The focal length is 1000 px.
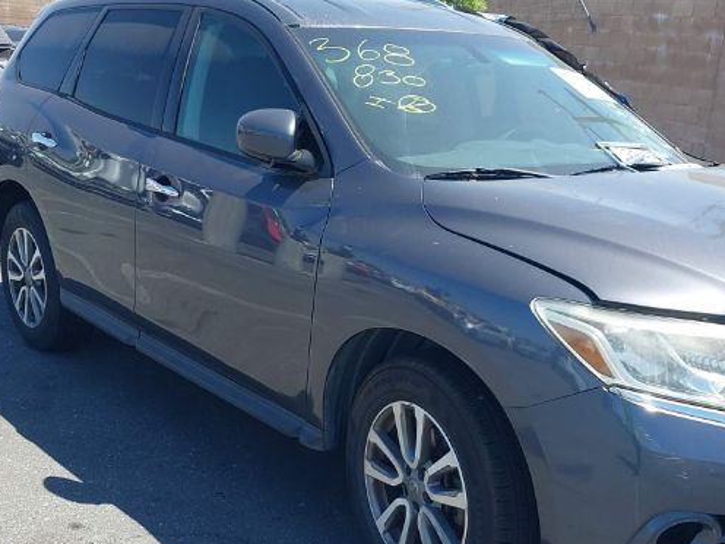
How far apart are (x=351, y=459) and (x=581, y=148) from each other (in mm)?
1494

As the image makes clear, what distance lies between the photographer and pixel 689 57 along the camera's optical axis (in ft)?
45.1

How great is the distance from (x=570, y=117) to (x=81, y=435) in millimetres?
2567

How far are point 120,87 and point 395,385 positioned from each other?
239 centimetres

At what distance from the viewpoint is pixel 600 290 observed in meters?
2.67

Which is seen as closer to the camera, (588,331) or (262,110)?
(588,331)

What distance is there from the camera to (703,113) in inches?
535

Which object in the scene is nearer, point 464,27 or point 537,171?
point 537,171

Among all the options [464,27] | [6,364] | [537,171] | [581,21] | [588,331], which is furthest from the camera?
[581,21]

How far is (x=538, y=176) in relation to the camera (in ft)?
11.4

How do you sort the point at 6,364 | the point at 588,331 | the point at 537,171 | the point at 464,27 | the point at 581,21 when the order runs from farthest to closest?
1. the point at 581,21
2. the point at 6,364
3. the point at 464,27
4. the point at 537,171
5. the point at 588,331

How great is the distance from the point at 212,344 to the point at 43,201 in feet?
5.58

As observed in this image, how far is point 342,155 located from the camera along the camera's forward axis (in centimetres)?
351

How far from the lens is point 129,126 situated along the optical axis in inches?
180

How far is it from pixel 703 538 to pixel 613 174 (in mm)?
1479

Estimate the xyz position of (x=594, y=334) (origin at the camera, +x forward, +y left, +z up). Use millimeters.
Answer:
(2627, -610, -164)

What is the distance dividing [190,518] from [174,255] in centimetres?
106

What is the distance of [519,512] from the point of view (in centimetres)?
283

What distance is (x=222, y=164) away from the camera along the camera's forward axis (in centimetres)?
395

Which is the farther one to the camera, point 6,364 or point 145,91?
point 6,364

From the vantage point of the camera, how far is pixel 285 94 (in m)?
3.82

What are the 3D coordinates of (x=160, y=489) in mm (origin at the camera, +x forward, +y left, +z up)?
(4066, 820, -880)

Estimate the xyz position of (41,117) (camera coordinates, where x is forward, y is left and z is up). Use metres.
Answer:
(5.25, 1.66, 0.80)
